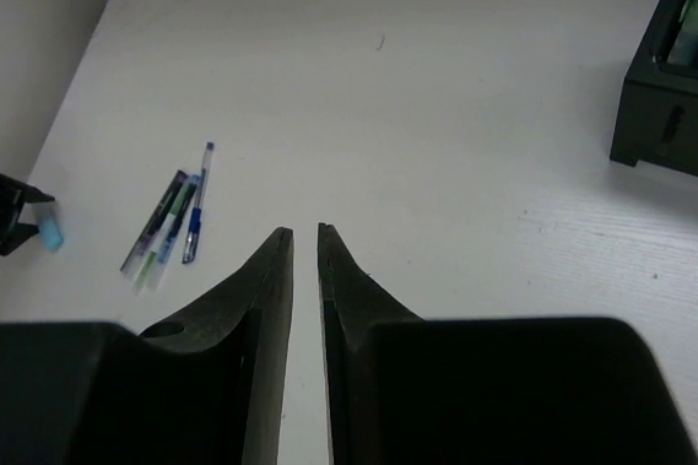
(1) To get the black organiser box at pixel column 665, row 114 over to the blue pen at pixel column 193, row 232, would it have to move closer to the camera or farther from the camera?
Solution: Farther.
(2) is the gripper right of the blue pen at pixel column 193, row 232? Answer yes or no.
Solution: Yes.
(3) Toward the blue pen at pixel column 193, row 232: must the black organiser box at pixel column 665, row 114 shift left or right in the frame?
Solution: Left.
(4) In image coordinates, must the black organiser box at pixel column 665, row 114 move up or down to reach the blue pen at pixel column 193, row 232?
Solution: Down.
